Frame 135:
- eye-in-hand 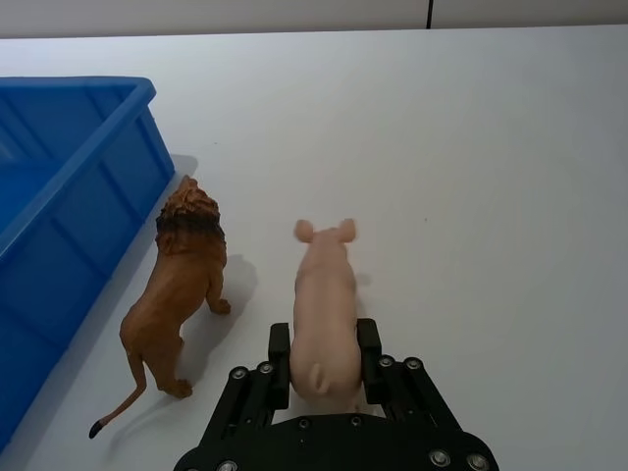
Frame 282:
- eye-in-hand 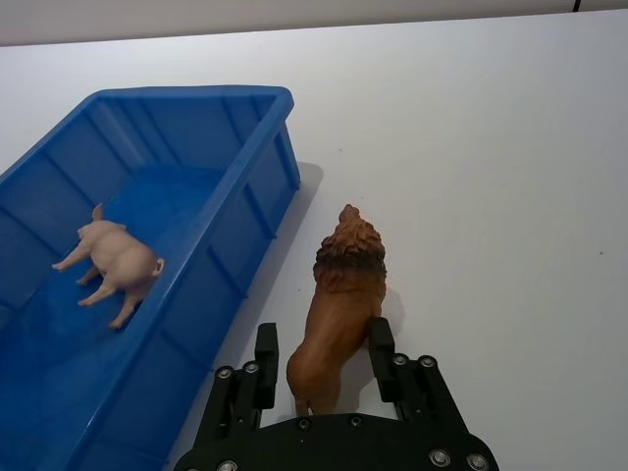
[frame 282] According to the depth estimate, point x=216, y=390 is 5.5 inches from the camera.
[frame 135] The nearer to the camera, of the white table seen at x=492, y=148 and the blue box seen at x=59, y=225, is the blue box.
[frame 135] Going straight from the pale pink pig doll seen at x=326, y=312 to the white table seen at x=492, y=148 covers 7.9 inches.
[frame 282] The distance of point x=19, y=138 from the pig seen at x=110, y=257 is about 13.0 inches.
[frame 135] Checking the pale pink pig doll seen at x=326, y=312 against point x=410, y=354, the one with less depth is the pale pink pig doll seen at x=326, y=312.
